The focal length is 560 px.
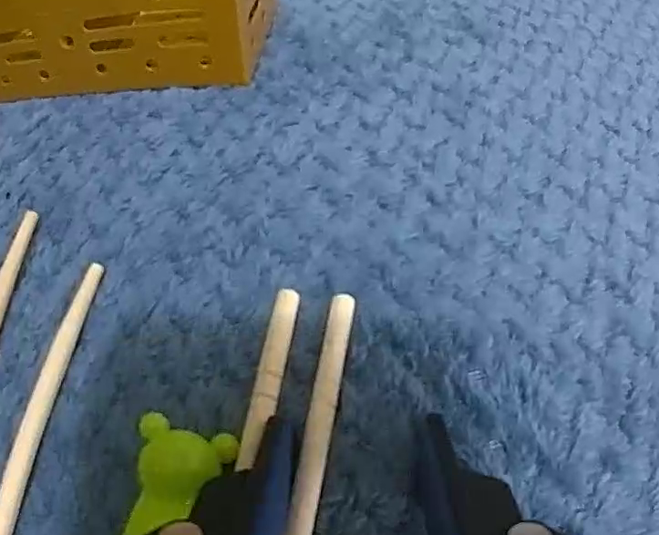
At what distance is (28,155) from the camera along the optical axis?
0.190 m

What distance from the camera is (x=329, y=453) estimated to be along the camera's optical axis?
12.1 cm

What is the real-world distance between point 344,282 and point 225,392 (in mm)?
43

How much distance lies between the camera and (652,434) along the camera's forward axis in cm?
11.9

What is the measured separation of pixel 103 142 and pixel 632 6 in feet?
0.908

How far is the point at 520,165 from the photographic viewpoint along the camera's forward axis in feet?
0.578

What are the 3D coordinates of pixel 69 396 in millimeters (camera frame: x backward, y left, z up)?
(-132, 67, -33)

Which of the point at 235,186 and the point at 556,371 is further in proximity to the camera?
the point at 235,186

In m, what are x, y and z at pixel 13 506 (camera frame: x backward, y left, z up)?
(-0.111, 0.077, -0.057)

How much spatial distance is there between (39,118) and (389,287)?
161 mm

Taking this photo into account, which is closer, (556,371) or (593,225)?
(556,371)

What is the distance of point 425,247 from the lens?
15.6cm

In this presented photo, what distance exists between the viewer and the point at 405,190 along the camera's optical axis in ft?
0.559

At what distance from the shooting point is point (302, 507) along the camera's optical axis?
0.365ft

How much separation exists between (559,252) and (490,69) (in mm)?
93

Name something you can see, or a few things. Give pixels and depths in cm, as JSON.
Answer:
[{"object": "green frog-handled utensil", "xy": [169, 477], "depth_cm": 11.0}, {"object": "chopstick", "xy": [324, 399], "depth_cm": 12.6}]

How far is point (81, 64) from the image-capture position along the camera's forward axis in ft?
0.660

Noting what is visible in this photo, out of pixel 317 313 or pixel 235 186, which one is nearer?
pixel 317 313
